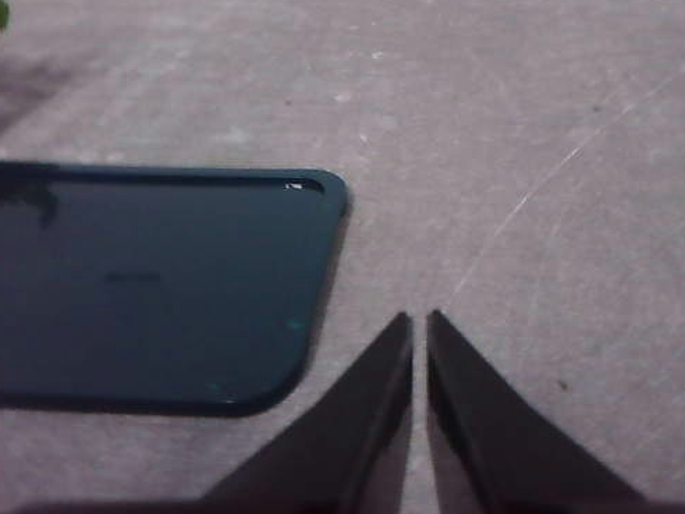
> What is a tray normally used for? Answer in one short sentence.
A tray is normally used for holding or carrying things.
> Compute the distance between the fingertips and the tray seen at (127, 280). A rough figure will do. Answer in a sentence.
The separation between the fingertips and the tray seen at (127, 280) measures 0.23 m.
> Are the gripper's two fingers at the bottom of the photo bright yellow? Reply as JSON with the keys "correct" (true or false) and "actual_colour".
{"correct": false, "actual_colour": "dark grey or black"}
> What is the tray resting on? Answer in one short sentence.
The tray is resting on a greyish, scuffed flat surface.
